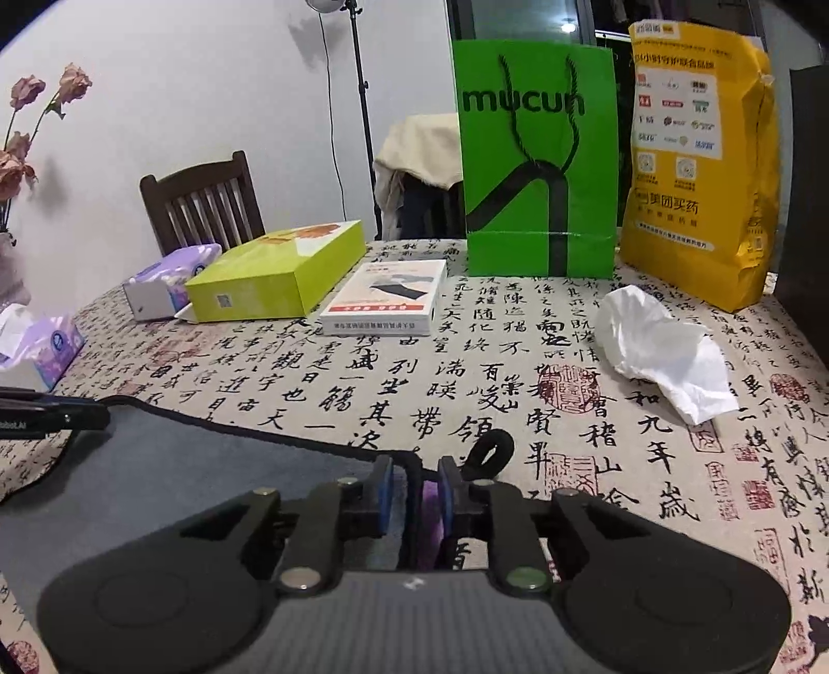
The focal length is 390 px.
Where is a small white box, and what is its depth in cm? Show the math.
Position in the image: (386, 300)
Edge pixels: (333, 297), (438, 297)
Size in pixels = 438 - 333 = 105 px
Actual size: about 10.0 cm
Distance from the camera = focal length * actual size / size in pixels = 390 * 10.0 / 105 = 37.1 cm
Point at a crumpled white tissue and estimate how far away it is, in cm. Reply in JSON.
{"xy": [662, 347], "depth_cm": 21.9}
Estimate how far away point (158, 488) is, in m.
0.186
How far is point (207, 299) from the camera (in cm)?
38.6
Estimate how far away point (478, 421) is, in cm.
23.2
